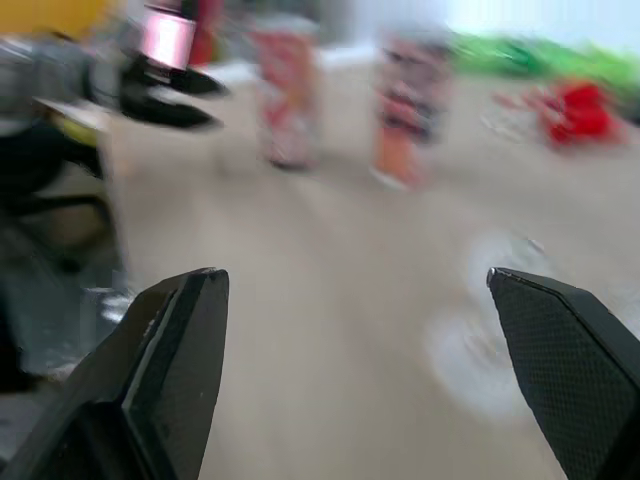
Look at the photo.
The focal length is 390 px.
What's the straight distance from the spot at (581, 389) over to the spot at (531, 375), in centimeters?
1.7 centimeters
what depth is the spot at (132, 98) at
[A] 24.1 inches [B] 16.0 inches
B
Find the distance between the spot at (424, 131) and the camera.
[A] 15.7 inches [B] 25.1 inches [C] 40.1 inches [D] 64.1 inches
A
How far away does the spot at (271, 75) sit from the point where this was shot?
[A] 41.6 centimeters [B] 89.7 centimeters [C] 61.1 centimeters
A
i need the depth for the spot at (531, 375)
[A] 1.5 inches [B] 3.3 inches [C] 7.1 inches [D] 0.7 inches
B
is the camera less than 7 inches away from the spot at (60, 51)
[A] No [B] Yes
A
